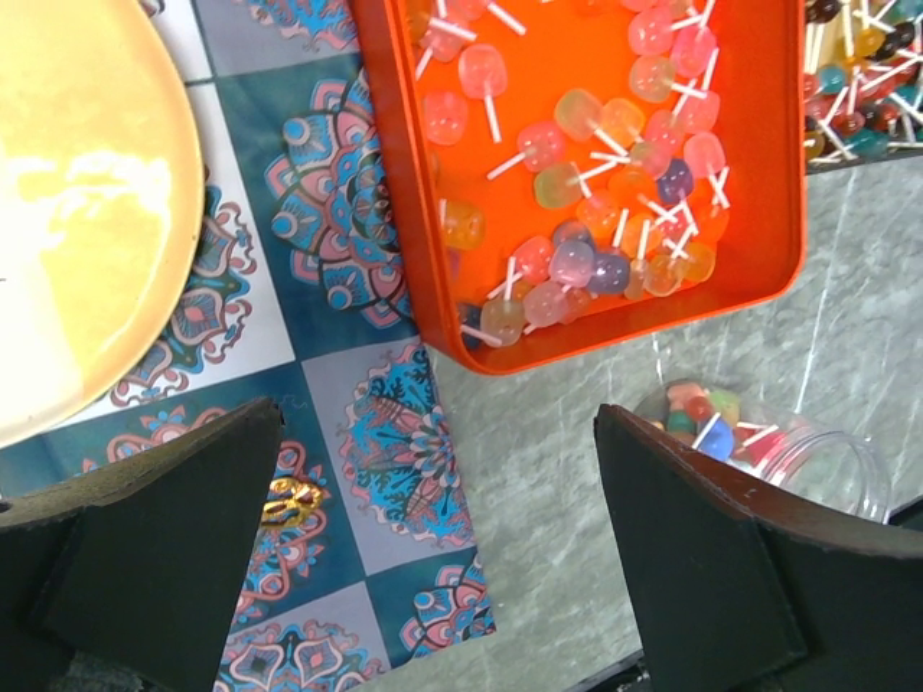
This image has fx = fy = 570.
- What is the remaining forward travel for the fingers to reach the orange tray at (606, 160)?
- Roughly 0.168 m.
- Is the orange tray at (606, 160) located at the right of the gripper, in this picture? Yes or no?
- Yes
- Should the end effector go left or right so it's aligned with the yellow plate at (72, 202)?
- From what I can see, left.
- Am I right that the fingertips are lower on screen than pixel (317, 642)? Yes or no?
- No.
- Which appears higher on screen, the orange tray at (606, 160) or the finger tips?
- In the picture, the orange tray at (606, 160) appears higher than the finger tips.
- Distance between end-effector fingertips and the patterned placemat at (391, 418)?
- Something like 0.118 m.
